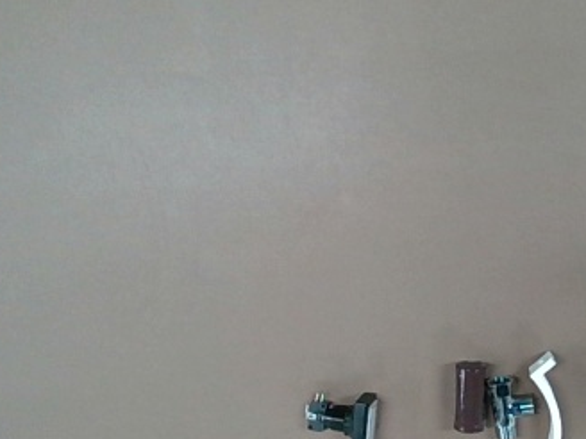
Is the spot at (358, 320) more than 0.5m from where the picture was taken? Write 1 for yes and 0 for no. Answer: 1
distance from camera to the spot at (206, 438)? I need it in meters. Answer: The camera is 0.668m from the spot at (206, 438).
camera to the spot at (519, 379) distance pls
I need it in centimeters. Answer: 60.2cm from the camera.
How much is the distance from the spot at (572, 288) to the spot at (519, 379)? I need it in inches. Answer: Somewhere around 3.8in.
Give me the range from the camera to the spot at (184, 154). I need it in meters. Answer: The camera is 0.655m from the spot at (184, 154).
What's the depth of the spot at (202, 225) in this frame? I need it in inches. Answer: 25.8in.
